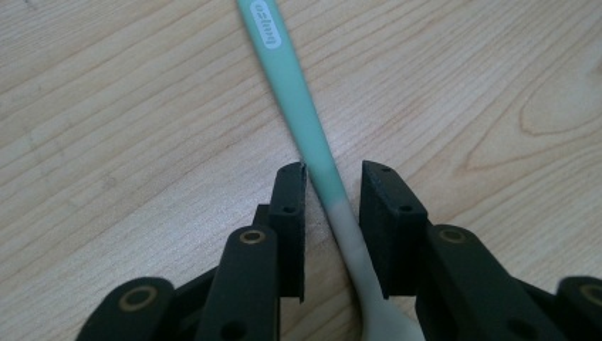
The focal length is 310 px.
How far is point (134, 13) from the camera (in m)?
0.136
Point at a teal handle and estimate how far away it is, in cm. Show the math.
Location: (264, 23)
Opposite edges: (279, 104), (308, 93)
Size in the image = sqrt((308 - 279)^2 + (104 - 93)^2) = 31 px
True size: about 1.2 cm
Depth = focal length * true size / size in the image = 310 * 1.2 / 31 = 12.0 cm
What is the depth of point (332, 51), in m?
0.128
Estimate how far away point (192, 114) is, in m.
0.124
